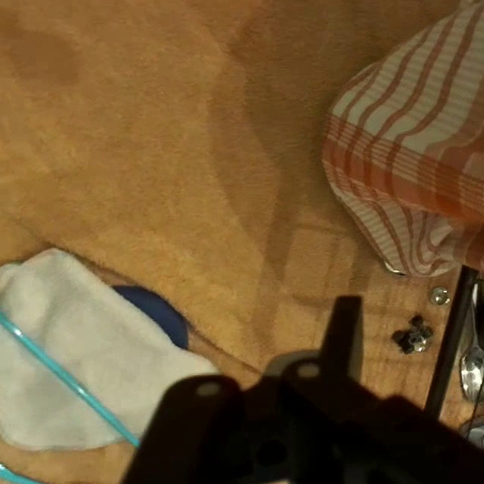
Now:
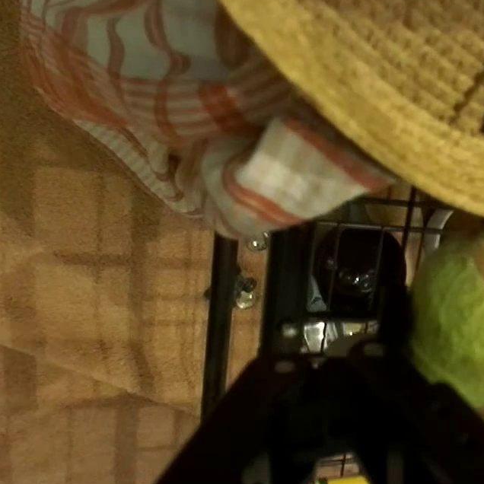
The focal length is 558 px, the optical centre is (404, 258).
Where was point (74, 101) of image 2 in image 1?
[420, 199]
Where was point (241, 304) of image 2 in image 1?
[418, 348]
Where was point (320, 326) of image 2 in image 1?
[476, 372]
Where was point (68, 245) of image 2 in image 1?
[304, 289]
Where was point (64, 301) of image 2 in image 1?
[292, 333]
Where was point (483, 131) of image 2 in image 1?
out of view
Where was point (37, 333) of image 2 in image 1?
[269, 357]
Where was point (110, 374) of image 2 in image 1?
hidden
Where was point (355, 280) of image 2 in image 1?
out of view
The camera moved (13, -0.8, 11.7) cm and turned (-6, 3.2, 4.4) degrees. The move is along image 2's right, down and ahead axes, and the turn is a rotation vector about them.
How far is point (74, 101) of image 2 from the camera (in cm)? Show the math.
Match in image 1: (420, 199)
Lens distortion: small
With the camera's turn undone = (420, 199) rotated by (6, -3.2, -4.4) degrees = (382, 139)
Shift in x = 382 - 74 = 308 px
Pixels from centre = 382 - 404 = -22 px
Depth = (focal length · move right - pixels from centre · move ahead) / shift = (558 · 13 - (-22) · 11.7) / 308 = (7254 - (-257.4)) / 308 = 7511.4 / 308 = 24.4 cm
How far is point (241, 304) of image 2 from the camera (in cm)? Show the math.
Match in image 1: (418, 348)
Lens distortion: small
With the camera's turn undone = (418, 348) rotated by (6, -3.2, -4.4) degrees = (391, 289)
Shift in x = 391 - 241 = 150 px
Pixels from centre = 391 - 404 = -13 px
Depth = (focal length · move right - pixels from centre · move ahead) / shift = (558 · 13 - (-13) · 11.7) / 150 = (7254 - (-152.1)) / 150 = 7406.1 / 150 = 49.4 cm
